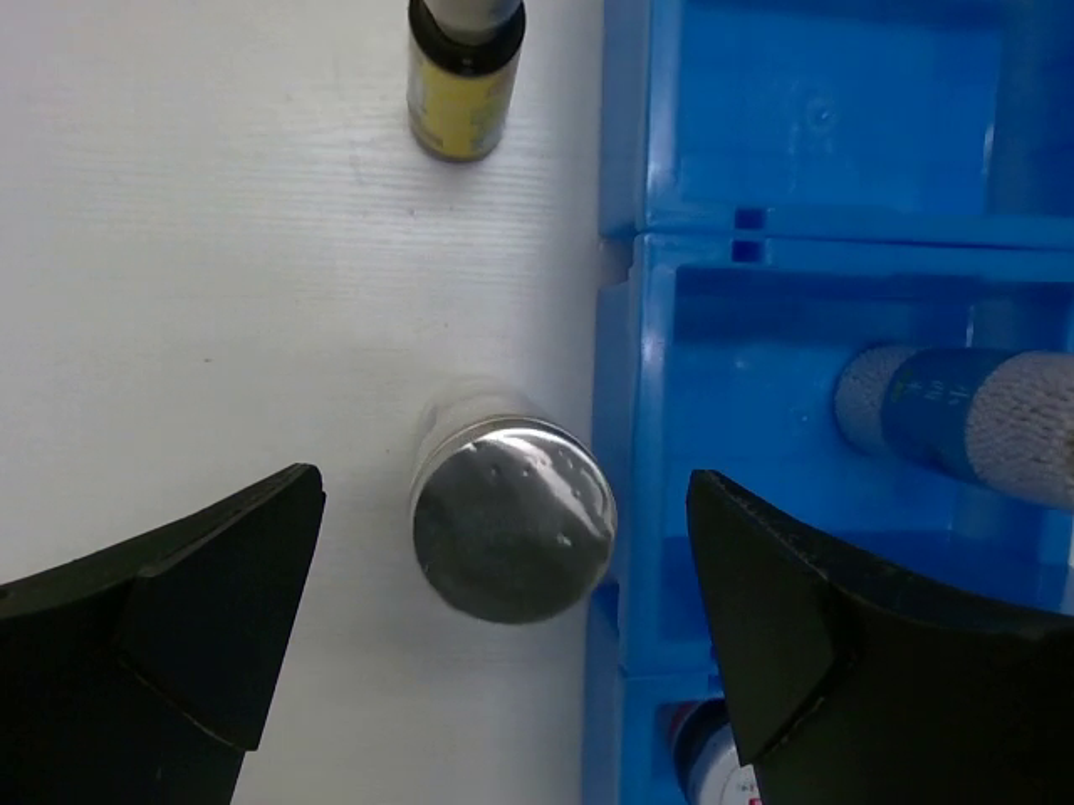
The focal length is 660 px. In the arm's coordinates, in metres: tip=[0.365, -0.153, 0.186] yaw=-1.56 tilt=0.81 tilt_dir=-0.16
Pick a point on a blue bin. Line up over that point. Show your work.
Blue bin: at (885, 121)
Where the gripper would land: (487, 461)
Offset right in the image ≈ 0.219 m
Offset up in the image ≈ 0.146 m
Image right, in the arm's axes = (cos(yaw), sin(yaw)) = (cos(-1.56), sin(-1.56)) = (0.011, -1.000)
Image up, in the arm's axes = (-sin(yaw), cos(yaw)) = (1.000, 0.011)
Move = offset right × image right + offset up × image up = 0.219 × (0.011, -1.000) + 0.146 × (1.000, 0.011) = (0.148, -0.217) m
Target = tip + move = (0.365, -0.153) + (0.148, -0.217) = (0.513, -0.370) m
Distance to move = √(0.148² + (-0.217)²) = 0.263 m
Lined up before the move (within 0.02 m)? 0.263 ≥ 0.02, so no
